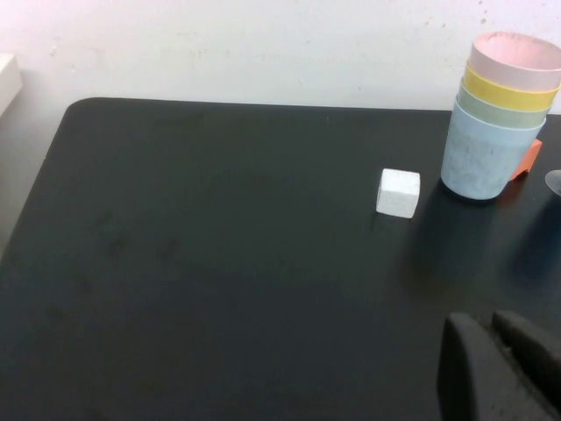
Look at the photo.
camera-to-spot at pixel (263, 25) distance: 22.7 inches
deeper of the spot at pixel (360, 67) and the spot at pixel (463, 191): The spot at pixel (360, 67)
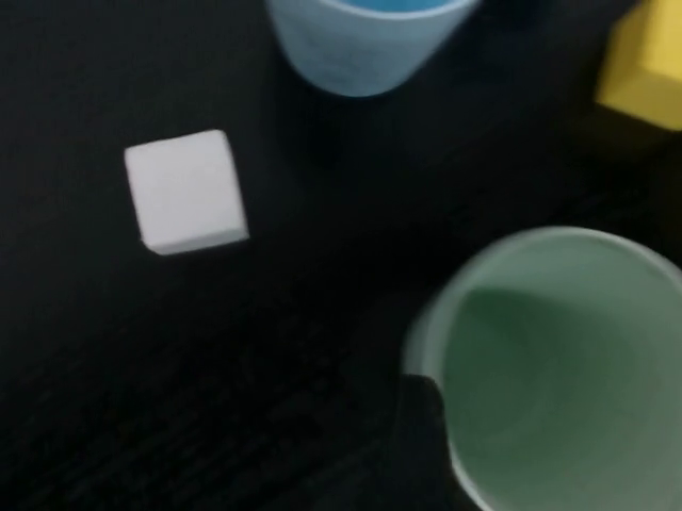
camera-to-spot at pixel (565, 55) distance: 11.4 inches
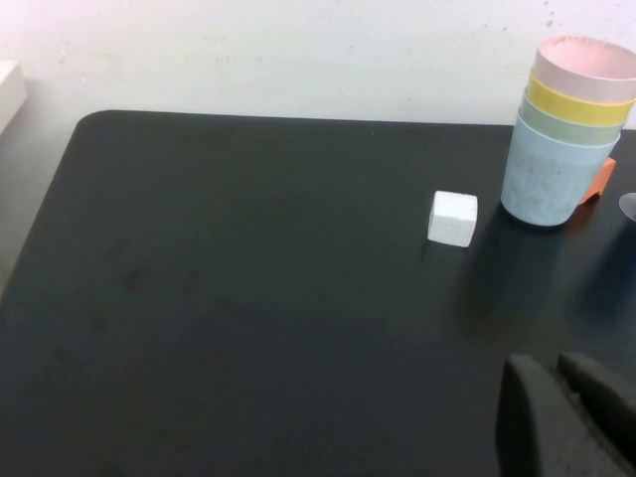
camera-to-spot at pixel (564, 425) distance: 3.3 inches
